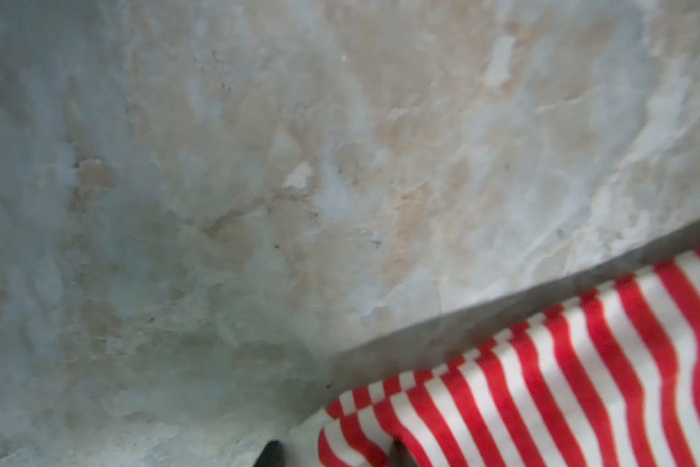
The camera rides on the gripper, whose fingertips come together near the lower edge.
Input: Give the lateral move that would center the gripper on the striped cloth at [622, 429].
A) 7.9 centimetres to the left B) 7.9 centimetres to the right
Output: B
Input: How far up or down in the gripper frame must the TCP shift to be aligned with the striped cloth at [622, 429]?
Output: 0.8 centimetres up.
